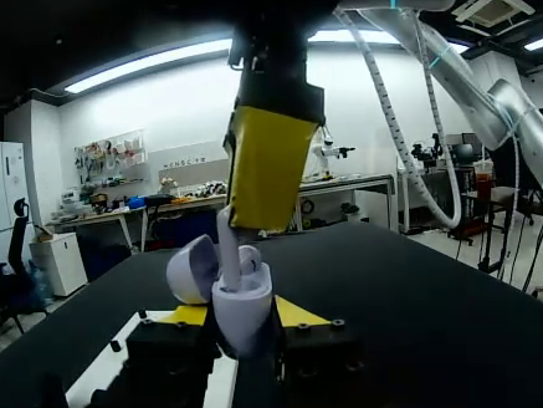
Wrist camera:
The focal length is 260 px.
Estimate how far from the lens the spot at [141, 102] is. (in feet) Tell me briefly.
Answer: Roughly 9.7ft from the viewpoint.
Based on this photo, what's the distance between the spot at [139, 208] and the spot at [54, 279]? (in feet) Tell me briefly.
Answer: About 4.1ft.
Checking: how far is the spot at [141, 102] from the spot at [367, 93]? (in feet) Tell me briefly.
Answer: Best guess: 9.8ft.
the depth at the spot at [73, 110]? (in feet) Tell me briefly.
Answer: Somewhere near 9.5ft.
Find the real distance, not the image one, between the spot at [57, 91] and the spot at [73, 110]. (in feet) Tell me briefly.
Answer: 1.4ft or so.
